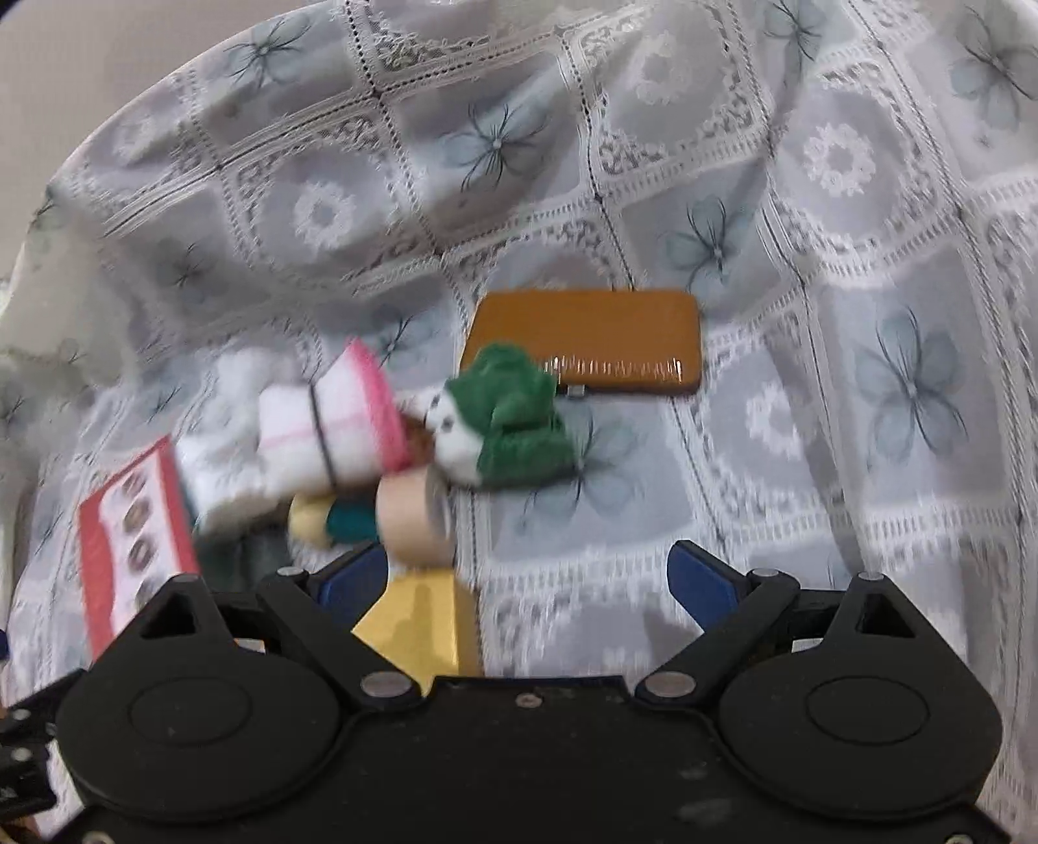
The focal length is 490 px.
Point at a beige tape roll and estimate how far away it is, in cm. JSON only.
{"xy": [412, 508], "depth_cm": 21.7}
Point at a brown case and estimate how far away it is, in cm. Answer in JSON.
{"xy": [596, 338], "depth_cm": 29.9}
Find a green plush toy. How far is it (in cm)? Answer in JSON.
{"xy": [495, 423], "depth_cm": 23.4}
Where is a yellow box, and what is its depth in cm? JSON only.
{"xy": [420, 625], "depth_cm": 19.1}
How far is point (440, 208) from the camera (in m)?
0.29
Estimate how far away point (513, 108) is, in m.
0.25
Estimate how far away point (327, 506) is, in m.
0.24
